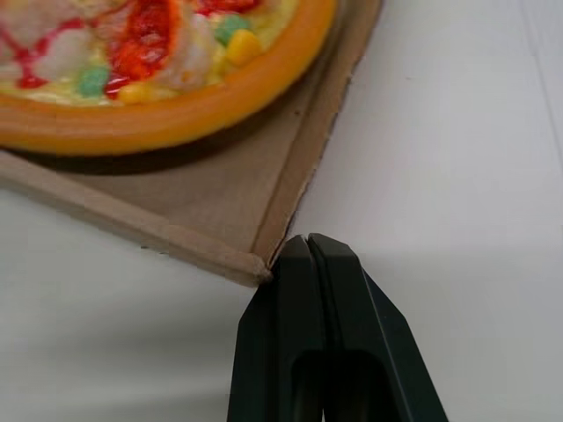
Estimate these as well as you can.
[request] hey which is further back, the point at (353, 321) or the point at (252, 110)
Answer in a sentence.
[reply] The point at (252, 110) is further.
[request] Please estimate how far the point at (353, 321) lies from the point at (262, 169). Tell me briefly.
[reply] Roughly 7.4 centimeters in a straight line.
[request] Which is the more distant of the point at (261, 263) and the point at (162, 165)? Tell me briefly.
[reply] The point at (162, 165).
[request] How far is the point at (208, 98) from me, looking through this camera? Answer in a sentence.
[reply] I'd estimate 10.6 centimeters.
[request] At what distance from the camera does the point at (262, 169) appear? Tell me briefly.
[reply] About 12.3 centimeters from the camera.
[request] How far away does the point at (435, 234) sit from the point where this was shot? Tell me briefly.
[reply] Somewhere near 12.6 centimeters.
